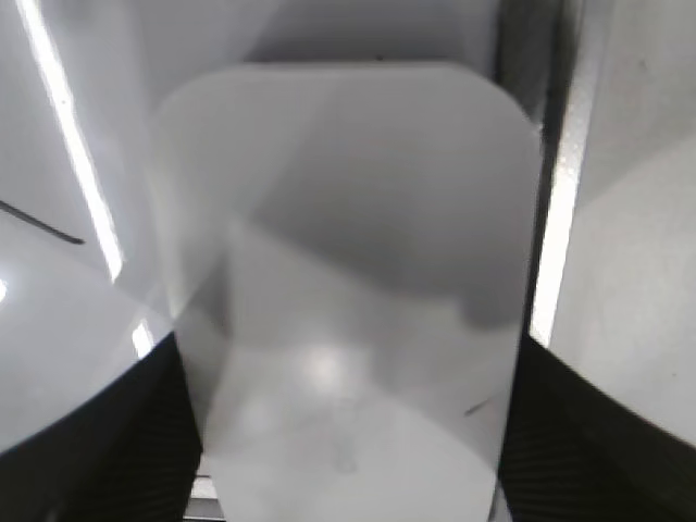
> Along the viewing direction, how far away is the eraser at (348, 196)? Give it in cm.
8.2cm
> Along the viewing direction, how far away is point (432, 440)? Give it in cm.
10.0cm
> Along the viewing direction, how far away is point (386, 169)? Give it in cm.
8.0cm
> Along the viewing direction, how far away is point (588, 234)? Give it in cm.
12.5cm
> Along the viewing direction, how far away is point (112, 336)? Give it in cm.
14.2cm
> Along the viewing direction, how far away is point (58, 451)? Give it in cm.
7.2cm
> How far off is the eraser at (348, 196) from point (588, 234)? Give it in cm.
7.1cm
